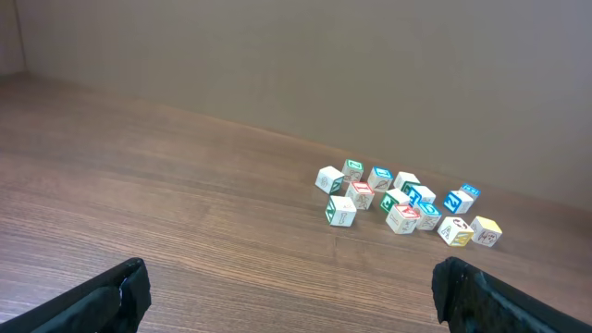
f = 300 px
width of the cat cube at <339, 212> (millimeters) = 41
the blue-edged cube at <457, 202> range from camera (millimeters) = 508
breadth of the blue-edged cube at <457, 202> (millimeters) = 39
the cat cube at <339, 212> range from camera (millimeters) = 394
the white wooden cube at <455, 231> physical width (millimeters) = 41
